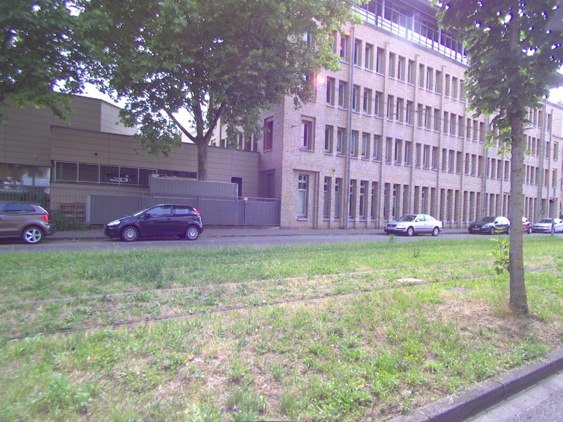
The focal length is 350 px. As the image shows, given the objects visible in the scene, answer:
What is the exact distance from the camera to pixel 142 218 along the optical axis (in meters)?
13.8

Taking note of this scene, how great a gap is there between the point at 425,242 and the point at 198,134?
44.2ft

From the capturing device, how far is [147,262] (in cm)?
761

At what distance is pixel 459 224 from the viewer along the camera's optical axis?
112 feet

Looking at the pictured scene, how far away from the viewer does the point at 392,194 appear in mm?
29385

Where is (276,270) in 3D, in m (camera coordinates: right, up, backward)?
(-0.11, -1.21, -7.31)

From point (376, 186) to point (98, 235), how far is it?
20419 millimetres

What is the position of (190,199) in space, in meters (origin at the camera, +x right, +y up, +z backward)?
(-5.15, 0.61, -19.45)

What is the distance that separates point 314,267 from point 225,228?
12139 millimetres

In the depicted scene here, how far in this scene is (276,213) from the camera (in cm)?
2256

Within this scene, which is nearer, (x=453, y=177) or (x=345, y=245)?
(x=345, y=245)

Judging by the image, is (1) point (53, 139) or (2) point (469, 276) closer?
(2) point (469, 276)

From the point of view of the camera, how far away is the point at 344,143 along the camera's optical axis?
25556mm

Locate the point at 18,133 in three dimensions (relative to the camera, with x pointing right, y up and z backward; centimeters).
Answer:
(-1623, 459, -2093)

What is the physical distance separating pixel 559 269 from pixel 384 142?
20469 millimetres

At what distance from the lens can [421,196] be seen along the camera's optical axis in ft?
103

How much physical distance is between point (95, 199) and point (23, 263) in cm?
1074

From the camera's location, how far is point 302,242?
13.2 m

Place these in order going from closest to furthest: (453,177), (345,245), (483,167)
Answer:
(345,245) < (453,177) < (483,167)

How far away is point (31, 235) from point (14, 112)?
13673 mm

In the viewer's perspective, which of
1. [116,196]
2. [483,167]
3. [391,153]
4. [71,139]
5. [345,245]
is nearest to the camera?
[345,245]

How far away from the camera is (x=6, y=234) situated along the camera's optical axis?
1135 cm

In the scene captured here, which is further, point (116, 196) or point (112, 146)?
point (112, 146)
